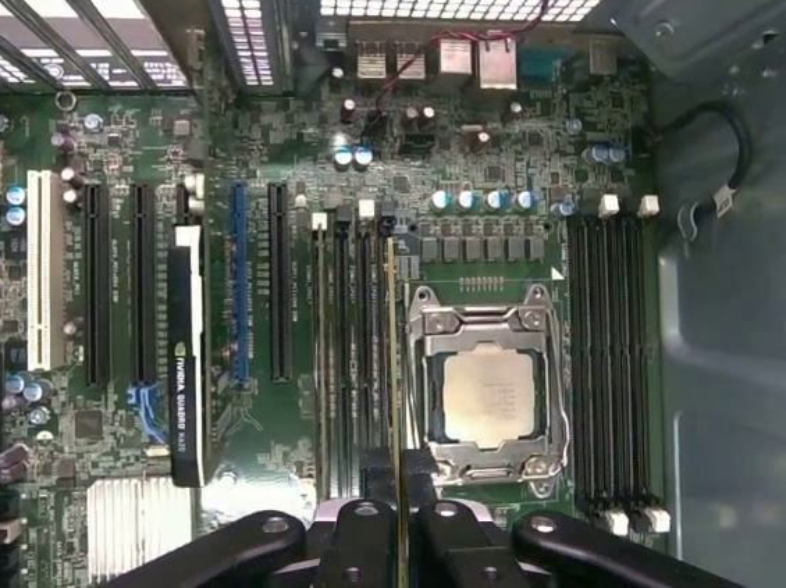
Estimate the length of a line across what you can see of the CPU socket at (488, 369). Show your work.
True size ≈ 8.3 cm
Edges: (488, 306), (488, 483)
Size in the image = 483 - 306 = 177 px
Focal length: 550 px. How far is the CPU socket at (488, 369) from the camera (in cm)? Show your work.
Depth = focal length × true size / size in the image = 550 × 8.3 / 177 = 25.8 cm
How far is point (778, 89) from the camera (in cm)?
20.3
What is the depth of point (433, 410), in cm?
25.5
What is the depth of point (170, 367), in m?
0.183
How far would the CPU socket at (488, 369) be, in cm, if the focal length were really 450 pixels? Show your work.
Depth = focal length × true size / size in the image = 450 × 8.3 / 177 = 21.1 cm
